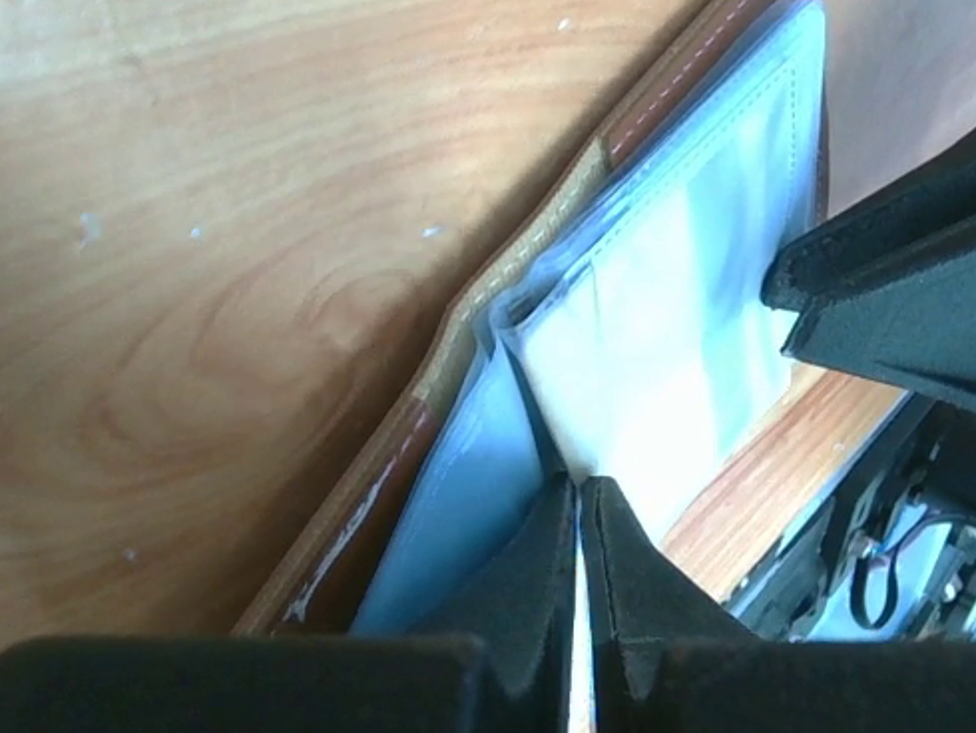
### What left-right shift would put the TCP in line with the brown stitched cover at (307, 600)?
left: 3.3 cm

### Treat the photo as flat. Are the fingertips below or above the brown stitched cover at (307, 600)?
above

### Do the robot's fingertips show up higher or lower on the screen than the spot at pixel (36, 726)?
higher

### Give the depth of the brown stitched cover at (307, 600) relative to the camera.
about 10.6 cm

